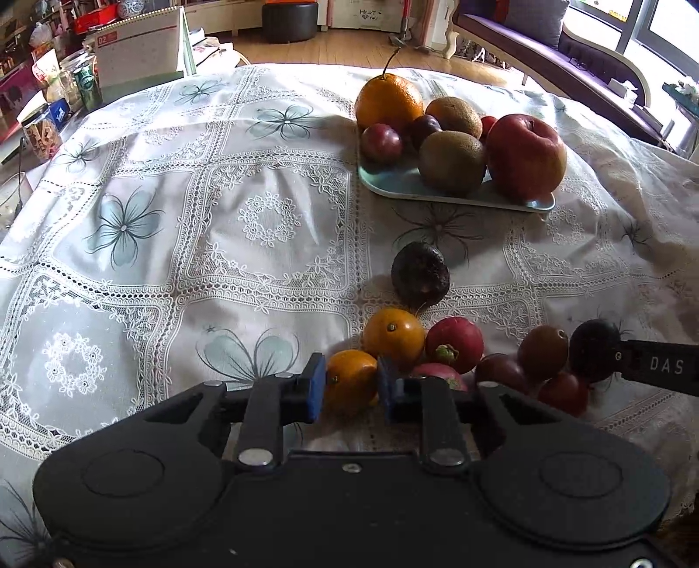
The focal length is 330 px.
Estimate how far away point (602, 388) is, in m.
0.185
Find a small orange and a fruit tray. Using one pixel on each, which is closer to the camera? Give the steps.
Small orange: at (350, 381), depth ≈ 16.9 cm
Fruit tray: at (396, 182), depth ≈ 26.9 cm
Depths: 16.9 < 26.9
Closer to the camera: small orange
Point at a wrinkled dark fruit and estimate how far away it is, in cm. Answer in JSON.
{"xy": [420, 274], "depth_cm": 22.0}
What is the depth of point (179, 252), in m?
0.222
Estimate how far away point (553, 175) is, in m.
0.228
